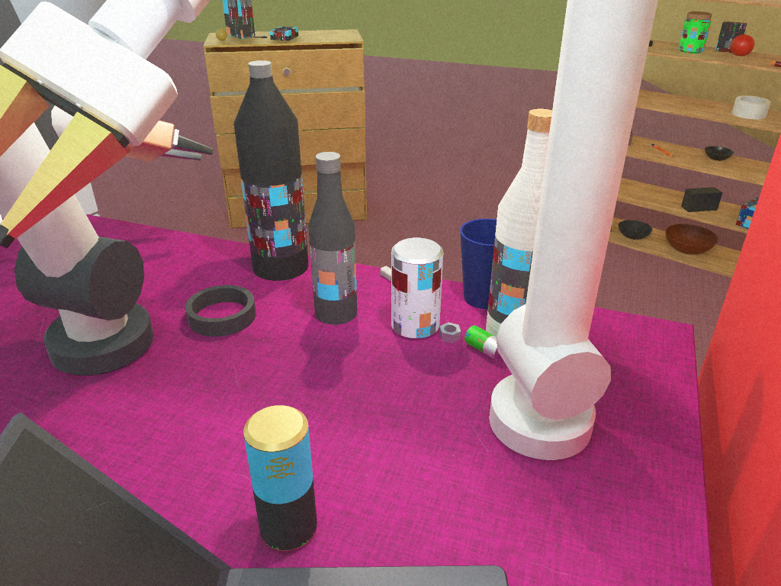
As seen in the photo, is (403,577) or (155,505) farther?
(155,505)

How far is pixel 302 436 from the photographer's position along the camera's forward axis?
0.520 m

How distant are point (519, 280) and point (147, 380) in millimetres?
468

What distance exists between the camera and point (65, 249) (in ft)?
2.319

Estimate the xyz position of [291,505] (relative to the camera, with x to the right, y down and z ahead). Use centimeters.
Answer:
(-8.4, 18.1, 54.5)

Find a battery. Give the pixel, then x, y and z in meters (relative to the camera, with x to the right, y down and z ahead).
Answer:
(482, 342), at (0.117, 0.063, 0.812)

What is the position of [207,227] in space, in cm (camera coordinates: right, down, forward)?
(-73.7, -26.3, 257.8)

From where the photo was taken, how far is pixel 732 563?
61.0 cm

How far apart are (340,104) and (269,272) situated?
1.449m

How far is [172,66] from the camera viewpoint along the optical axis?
4900 millimetres

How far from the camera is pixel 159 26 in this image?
493mm

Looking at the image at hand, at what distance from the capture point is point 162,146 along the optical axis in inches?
35.22

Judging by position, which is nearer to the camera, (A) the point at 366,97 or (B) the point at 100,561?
(B) the point at 100,561

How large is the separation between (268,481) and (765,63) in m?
2.096

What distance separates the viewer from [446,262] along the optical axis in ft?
7.699

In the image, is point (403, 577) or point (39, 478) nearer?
point (39, 478)

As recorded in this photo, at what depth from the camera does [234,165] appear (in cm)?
234.9

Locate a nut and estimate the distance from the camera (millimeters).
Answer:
(450,333), 840 millimeters

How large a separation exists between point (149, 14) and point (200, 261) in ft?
1.903
